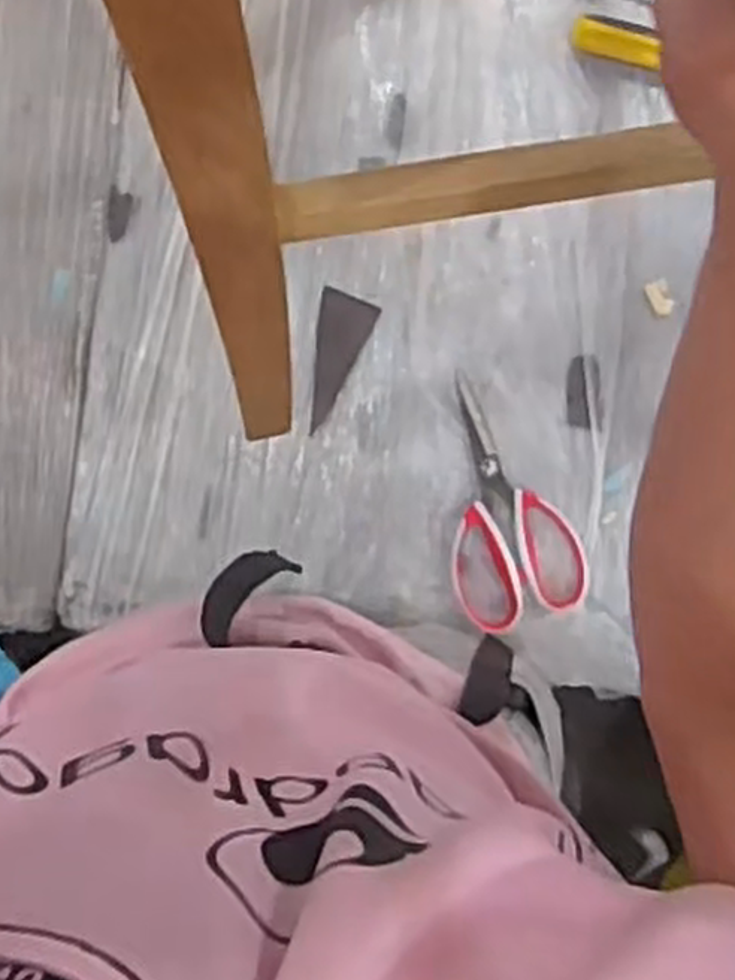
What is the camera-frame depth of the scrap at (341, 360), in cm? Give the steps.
Edges: (363, 299), (309, 432)
Physical size parallel to the image plane ≈ 10.6 cm
Size in pixels = sqrt((363 - 309)^2 + (432 - 299)^2) = 144 px
Focal length ≈ 1120 px
Depth = focal length * physical size / size in pixels = 1120 * 10.6 / 144 = 82.4 cm
